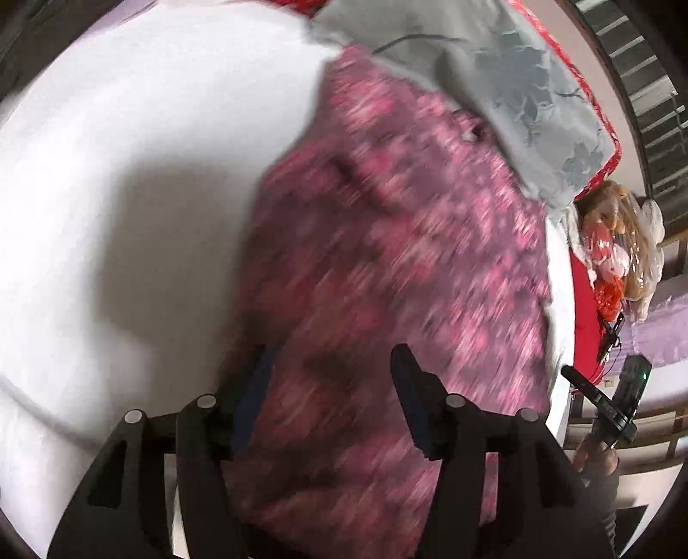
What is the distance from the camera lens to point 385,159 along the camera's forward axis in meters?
0.195

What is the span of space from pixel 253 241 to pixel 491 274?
0.226m

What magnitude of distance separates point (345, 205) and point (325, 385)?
12.1cm

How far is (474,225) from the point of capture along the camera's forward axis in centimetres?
23.5

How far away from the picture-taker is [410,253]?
0.194 meters

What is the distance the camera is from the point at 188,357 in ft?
0.461

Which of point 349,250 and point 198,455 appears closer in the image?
point 198,455

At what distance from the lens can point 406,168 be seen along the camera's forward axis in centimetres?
20.2

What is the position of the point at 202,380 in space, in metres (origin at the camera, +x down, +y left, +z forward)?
(0.061, 0.084, 0.142)

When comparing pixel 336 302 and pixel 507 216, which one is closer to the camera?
pixel 336 302

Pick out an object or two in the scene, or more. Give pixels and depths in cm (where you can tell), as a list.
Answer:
- grey pillow (494, 77)
- white bed cover (128, 171): 13.1 cm
- plastic-wrapped doll (619, 249)

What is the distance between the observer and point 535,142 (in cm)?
30.3

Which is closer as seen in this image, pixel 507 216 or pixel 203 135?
pixel 203 135

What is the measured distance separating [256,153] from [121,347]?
16.1cm

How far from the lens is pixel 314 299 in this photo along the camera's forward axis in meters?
0.161

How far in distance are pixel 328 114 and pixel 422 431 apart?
0.228m

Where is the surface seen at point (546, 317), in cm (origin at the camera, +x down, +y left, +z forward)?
(5.0, -30.5, 29.2)

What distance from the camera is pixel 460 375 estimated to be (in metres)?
0.205
